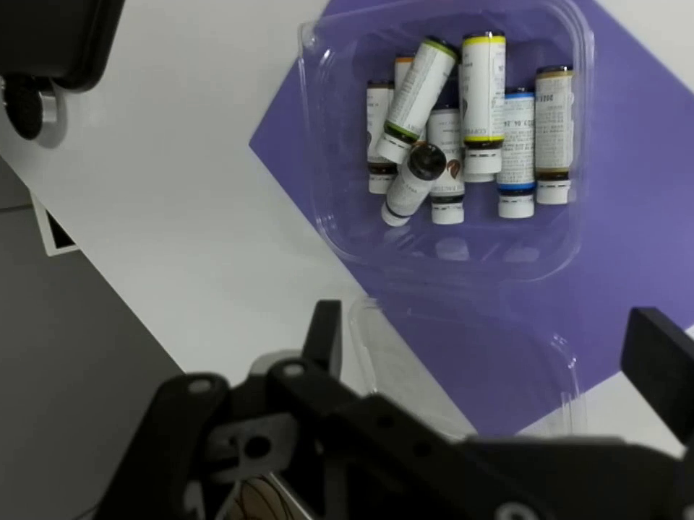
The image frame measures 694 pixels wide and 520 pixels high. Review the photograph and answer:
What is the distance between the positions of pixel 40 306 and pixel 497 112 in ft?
4.283

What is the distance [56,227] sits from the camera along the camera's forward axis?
1189 mm

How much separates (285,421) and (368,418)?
0.086 feet

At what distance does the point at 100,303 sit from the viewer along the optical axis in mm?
1403

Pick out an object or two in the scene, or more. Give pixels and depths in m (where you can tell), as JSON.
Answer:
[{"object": "clear container", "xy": [340, 181]}, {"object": "open lid", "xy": [470, 367], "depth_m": 0.399}, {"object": "purple mat", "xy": [680, 181], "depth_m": 0.283}]

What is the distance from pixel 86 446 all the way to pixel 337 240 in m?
1.292

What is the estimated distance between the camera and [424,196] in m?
0.350

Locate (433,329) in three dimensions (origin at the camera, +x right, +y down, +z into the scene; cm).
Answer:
(6.8, 5.4, 41.0)

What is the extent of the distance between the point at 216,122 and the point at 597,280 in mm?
358

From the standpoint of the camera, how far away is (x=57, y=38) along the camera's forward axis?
547 mm

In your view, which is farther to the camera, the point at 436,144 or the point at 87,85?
the point at 87,85

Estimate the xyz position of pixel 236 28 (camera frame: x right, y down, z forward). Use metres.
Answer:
(-0.093, -0.196, 0.457)

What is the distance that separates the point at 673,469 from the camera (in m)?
0.078

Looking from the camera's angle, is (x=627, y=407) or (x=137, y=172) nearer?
(x=627, y=407)

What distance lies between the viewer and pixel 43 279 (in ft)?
4.281

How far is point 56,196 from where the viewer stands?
2.330 feet

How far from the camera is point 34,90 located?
24.19 inches

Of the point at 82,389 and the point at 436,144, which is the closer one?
the point at 436,144
